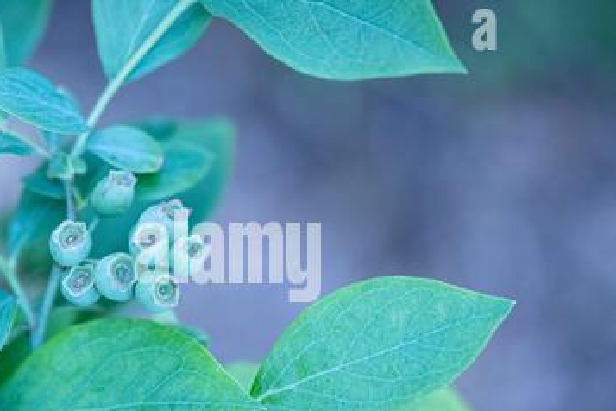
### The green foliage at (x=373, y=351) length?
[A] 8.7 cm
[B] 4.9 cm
B

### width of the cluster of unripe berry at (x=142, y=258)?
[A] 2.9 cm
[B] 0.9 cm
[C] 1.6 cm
A

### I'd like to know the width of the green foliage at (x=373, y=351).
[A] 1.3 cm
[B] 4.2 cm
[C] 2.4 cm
C

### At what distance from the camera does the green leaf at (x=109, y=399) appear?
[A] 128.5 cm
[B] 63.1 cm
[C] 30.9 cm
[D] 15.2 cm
C

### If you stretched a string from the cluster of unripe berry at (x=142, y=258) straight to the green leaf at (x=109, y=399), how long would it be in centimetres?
2.7 cm.

